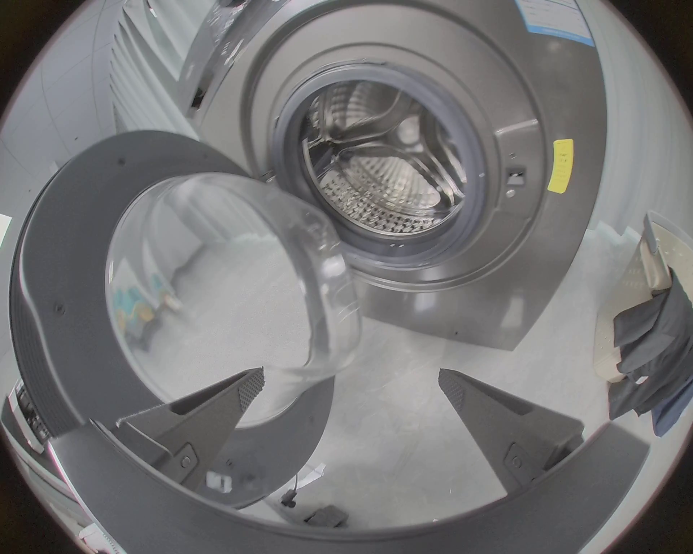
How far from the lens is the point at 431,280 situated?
1.063 ft

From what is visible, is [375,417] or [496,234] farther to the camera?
[375,417]

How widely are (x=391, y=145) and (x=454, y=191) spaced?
20.7 cm

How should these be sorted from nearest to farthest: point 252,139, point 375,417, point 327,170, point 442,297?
point 252,139, point 442,297, point 375,417, point 327,170

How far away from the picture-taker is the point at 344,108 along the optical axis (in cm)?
42.1

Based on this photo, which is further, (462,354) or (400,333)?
(400,333)

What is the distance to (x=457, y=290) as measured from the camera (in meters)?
0.308

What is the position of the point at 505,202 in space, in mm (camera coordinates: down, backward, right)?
(-82, -161, 174)

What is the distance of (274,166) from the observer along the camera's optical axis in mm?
280

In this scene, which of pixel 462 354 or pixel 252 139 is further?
pixel 462 354

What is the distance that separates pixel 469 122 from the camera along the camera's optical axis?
12.5 centimetres

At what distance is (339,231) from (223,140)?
31.0cm

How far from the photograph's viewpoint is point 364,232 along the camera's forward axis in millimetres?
409

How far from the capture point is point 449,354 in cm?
46.4

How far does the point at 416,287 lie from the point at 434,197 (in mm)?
297

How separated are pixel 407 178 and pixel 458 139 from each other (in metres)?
0.368

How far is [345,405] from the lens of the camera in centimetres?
49.1

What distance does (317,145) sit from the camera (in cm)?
49.5

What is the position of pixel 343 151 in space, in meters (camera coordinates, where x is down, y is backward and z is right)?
(-0.381, -0.509, -0.012)

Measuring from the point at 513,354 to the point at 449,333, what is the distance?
0.639 ft

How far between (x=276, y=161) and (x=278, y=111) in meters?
0.081

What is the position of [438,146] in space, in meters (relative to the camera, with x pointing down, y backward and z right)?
(-0.309, -0.366, 0.217)

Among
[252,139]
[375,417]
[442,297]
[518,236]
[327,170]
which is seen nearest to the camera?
[518,236]
